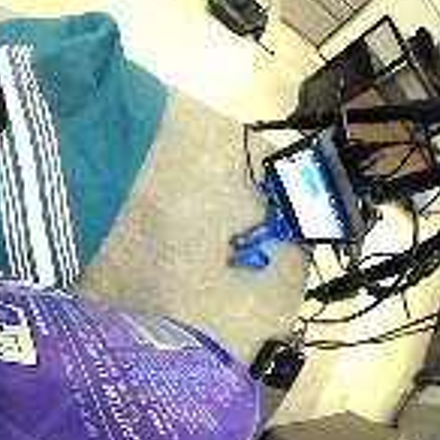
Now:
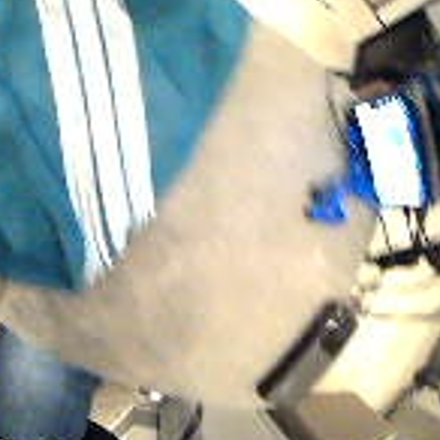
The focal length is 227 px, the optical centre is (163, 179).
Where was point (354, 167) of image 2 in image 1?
[275, 213]
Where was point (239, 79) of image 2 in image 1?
[158, 149]
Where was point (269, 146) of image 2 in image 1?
[188, 206]
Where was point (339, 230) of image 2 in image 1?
[265, 274]
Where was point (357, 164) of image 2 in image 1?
[278, 210]
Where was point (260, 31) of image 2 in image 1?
[177, 102]
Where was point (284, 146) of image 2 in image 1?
[203, 204]
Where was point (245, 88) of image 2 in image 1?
[163, 157]
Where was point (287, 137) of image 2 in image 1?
[205, 196]
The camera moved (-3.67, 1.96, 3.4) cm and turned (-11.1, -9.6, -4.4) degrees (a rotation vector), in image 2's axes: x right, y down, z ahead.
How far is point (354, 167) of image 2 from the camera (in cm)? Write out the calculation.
Match in image 1: (275, 213)
Lens distortion: too large to triangulate
Depth ≈ 21.7 cm
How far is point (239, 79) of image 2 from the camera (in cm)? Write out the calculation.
Match in image 1: (158, 149)
Lens distortion: too large to triangulate
Depth ≈ 21.7 cm
